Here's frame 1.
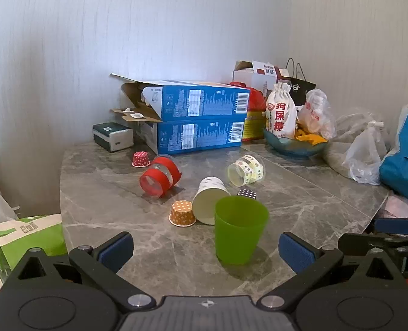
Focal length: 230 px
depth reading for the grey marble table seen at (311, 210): 17.3 inches
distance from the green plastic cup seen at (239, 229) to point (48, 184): 29.9 inches
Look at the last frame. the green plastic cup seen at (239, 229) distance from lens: 10.3 inches
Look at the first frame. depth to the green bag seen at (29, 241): 14.0 inches
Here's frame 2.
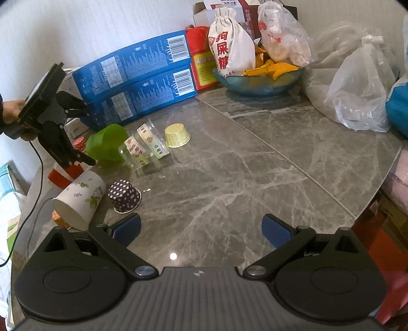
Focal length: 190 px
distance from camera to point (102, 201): 11.2 inches
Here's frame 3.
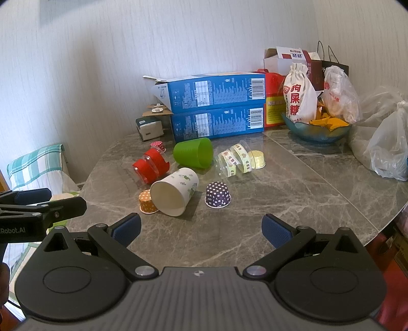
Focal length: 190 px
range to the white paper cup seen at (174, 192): 12.0 inches
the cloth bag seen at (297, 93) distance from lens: 18.4 inches
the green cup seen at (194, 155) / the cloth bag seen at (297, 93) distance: 13.8 inches
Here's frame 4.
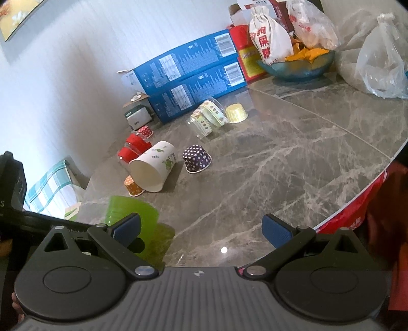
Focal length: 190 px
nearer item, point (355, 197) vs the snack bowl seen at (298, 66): Point (355, 197)
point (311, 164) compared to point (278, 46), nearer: Point (311, 164)
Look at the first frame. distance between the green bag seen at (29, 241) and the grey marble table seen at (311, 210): 24.3 inches
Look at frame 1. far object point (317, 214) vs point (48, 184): Point (48, 184)
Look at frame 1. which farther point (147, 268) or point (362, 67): Point (362, 67)
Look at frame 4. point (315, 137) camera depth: 10.2 inches
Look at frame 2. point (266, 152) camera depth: 11.2 inches
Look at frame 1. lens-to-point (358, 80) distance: 32.2 inches
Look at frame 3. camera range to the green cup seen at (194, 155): 17.0 inches
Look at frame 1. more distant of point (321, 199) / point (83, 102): Point (83, 102)
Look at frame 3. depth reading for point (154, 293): 1.8 inches
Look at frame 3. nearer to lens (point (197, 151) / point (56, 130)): Point (197, 151)
